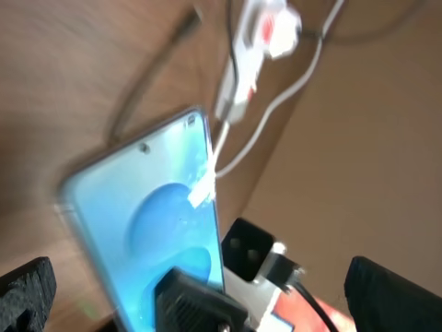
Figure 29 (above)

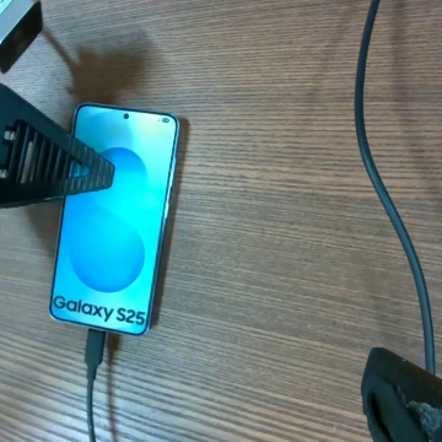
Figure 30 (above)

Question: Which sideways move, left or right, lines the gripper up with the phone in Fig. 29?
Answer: left

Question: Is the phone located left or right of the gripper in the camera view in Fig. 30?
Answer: left

